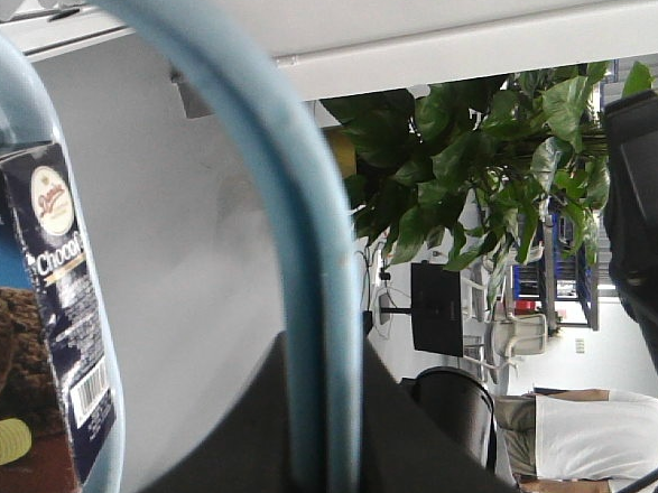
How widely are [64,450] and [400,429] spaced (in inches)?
7.01

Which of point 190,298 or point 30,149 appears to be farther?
point 190,298

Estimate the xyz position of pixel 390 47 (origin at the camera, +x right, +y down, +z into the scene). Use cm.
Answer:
(14.1, -45.3, 124.7)

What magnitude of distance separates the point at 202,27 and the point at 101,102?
4.399 feet

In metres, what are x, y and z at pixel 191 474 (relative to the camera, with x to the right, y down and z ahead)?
(-0.016, 0.027, 0.067)

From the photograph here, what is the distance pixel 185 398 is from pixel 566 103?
1.319 m

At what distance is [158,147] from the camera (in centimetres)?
146.9

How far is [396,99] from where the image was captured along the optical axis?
5.681 ft

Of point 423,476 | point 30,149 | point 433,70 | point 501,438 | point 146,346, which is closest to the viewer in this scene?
point 423,476

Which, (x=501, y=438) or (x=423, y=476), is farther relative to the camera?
(x=501, y=438)

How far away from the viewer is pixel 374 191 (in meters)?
1.873

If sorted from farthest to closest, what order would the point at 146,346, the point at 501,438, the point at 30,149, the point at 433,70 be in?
the point at 146,346
the point at 433,70
the point at 501,438
the point at 30,149

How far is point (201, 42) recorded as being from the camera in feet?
0.227

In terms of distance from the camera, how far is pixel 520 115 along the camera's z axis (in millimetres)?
1566

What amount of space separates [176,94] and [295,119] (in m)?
1.569

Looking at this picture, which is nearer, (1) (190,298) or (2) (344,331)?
(2) (344,331)

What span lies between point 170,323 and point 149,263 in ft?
0.657

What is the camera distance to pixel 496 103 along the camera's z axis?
154.6 cm

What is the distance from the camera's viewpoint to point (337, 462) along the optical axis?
84 mm

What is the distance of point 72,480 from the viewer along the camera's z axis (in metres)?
0.213

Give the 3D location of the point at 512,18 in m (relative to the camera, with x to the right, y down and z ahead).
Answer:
(0.384, -0.477, 1.151)

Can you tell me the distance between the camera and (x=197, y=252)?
1.673m

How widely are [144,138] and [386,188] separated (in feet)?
2.612
